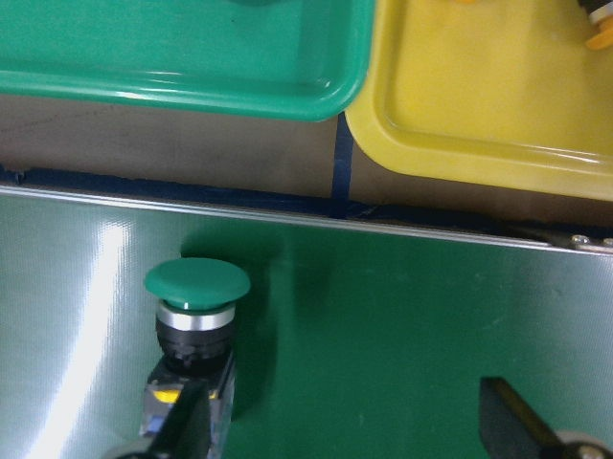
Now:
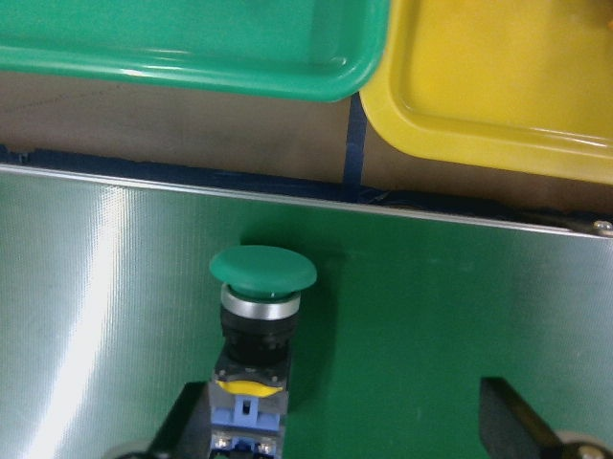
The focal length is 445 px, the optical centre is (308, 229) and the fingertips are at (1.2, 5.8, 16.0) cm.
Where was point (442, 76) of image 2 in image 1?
[427, 94]
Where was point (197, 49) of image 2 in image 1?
[190, 70]
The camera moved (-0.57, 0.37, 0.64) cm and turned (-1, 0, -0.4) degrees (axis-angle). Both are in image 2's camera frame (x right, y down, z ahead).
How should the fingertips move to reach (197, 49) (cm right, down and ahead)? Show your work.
Match in image 1: (190, 70)
Lens distortion: small, but the parallax is too slight for a reliable depth
Depth: about 22.7 cm
Right of the camera = (x - centre x) * depth / focal length = (197 - 308) * 22.7 / 445 = -5.7 cm
Down from the camera = (y - centre y) * depth / focal length = (49 - 229) * 22.7 / 445 = -9.2 cm
From the fingertips = (right, down, depth) - fingertips = (-5.7, -9.2, 22.7) - (1.2, 5.8, 16.0) = (-6.9, -15.0, 6.7) cm
Would the fingertips close on that exact spot? no
